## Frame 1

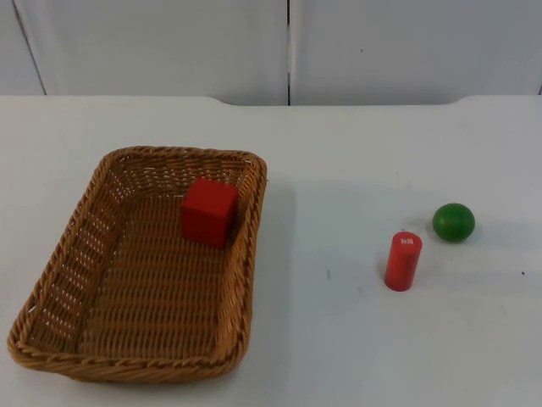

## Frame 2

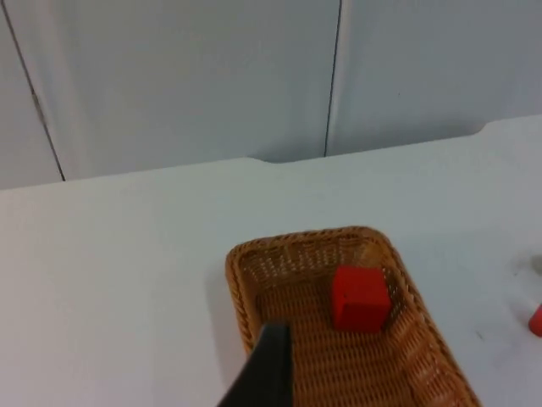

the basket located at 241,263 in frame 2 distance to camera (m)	0.565
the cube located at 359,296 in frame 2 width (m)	0.067
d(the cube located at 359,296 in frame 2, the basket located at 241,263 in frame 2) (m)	0.132
